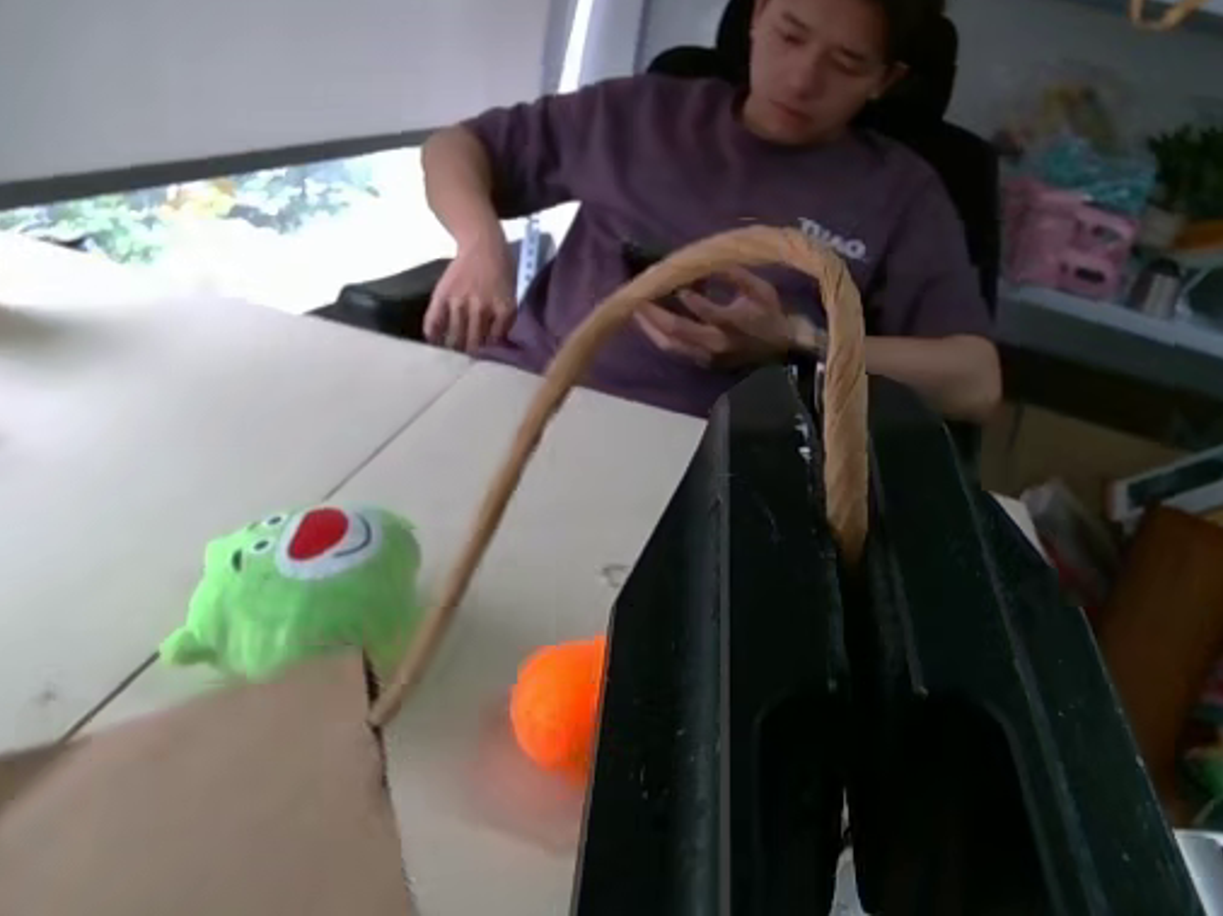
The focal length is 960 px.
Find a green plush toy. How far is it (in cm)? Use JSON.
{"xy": [305, 583], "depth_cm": 35.4}
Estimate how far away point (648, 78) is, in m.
1.074
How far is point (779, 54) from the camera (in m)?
0.927
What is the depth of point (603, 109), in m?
1.048
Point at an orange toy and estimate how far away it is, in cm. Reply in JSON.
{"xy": [557, 687], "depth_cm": 34.4}
